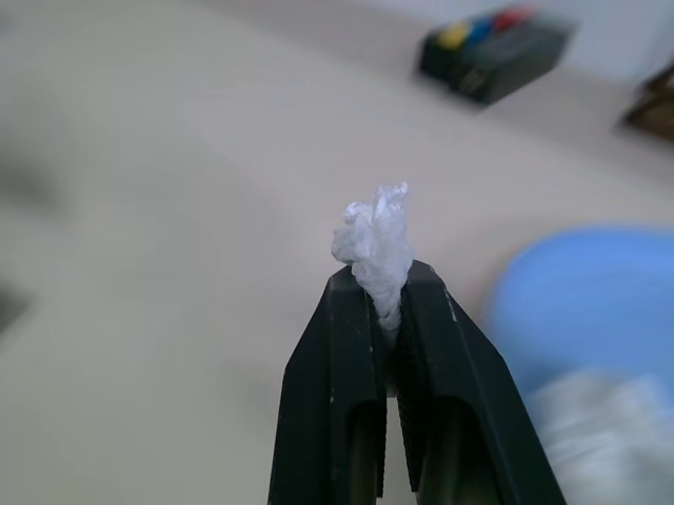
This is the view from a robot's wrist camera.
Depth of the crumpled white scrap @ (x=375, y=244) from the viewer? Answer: 3.0in
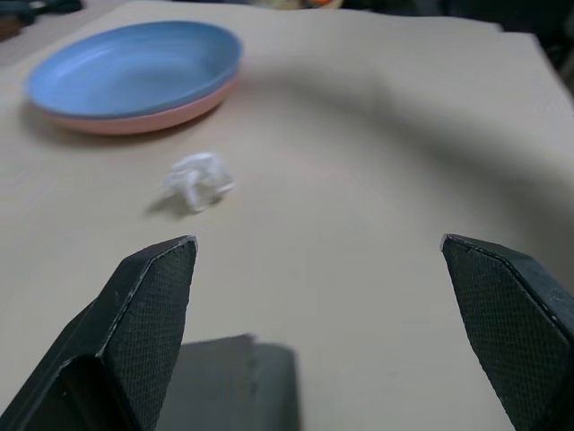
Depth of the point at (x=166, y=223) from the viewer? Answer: 9.2in
